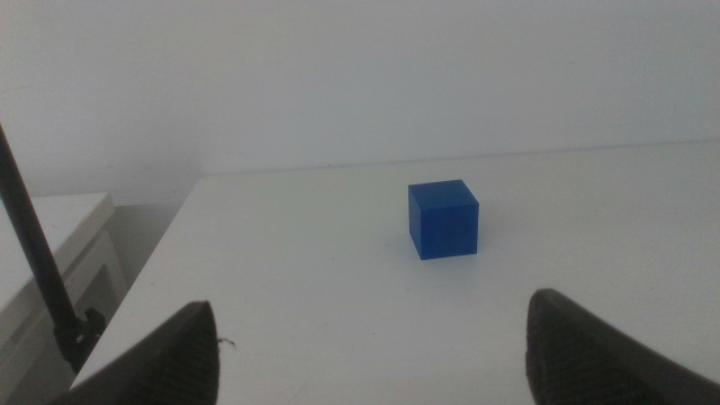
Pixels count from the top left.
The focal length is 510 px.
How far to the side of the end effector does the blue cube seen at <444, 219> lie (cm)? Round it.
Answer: 7 centimetres right
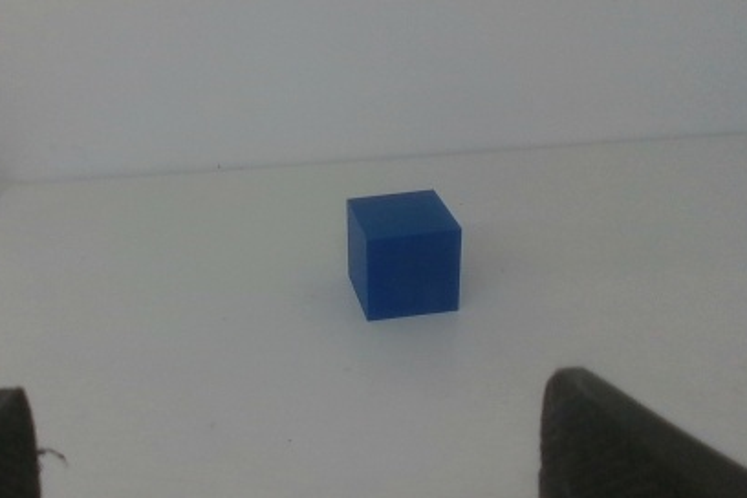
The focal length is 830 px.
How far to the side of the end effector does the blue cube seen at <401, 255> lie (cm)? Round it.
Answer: 6 centimetres right
